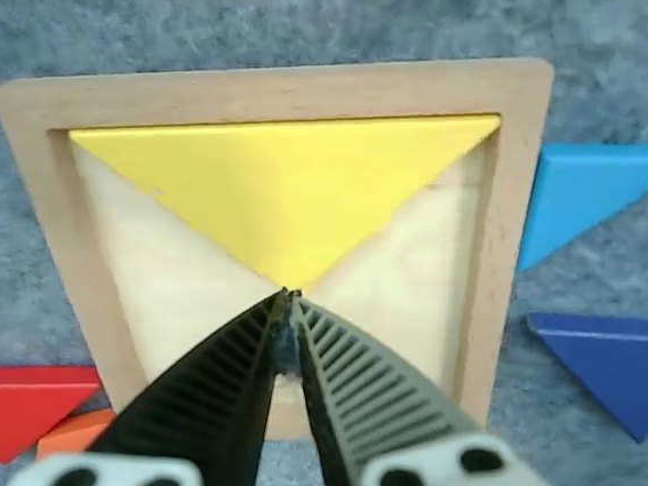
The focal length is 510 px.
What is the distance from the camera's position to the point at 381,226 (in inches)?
5.24

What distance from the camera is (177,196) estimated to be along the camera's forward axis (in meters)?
0.13

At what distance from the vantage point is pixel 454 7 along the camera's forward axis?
0.352 feet

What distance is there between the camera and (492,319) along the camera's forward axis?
0.477ft

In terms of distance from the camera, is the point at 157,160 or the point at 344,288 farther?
the point at 344,288

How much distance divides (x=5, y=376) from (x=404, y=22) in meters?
0.16

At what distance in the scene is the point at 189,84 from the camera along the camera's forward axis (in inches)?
4.41

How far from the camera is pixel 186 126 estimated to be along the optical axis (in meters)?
0.12

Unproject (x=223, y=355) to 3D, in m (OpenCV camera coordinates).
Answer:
(-0.021, 0.023, 0.106)

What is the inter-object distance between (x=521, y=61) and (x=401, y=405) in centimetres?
7.5

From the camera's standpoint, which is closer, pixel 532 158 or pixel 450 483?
pixel 450 483

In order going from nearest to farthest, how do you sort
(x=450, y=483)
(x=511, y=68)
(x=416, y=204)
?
(x=450, y=483)
(x=511, y=68)
(x=416, y=204)

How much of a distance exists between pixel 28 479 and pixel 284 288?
0.257 feet

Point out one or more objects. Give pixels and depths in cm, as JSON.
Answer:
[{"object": "red triangle", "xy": [9, 404], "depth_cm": 17.0}, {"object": "square wooden tray", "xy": [524, 185], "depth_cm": 12.0}, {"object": "large yellow triangle", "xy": [285, 185], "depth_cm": 12.4}]

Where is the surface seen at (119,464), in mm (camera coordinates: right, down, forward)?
(-29, 32, 74)

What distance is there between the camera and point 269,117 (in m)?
0.12

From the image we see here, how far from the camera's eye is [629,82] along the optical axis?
4.51 inches

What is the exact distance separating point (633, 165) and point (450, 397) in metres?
0.09
